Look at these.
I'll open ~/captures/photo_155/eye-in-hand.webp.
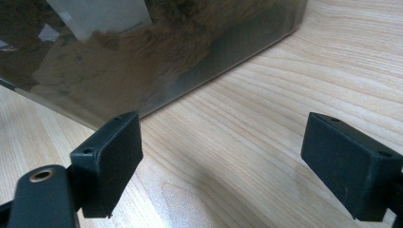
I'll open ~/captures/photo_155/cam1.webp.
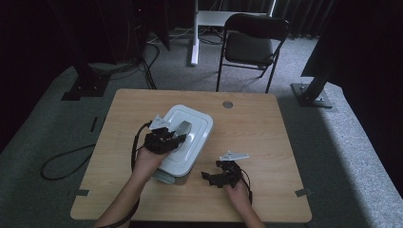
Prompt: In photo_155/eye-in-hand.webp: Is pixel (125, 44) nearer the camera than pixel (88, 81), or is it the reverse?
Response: Pixel (125, 44).

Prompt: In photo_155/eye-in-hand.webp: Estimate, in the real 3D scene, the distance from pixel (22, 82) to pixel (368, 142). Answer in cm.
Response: 12.7 centimeters.

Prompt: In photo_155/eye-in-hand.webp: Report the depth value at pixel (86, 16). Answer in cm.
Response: 7.5 centimeters.

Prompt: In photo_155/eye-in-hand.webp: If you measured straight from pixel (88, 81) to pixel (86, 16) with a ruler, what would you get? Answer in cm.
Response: 4.4 centimeters.

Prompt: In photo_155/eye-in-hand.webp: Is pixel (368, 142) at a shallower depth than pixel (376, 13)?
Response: Yes.

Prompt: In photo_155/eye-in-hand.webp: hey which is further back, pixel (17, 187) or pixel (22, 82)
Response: Pixel (22, 82).

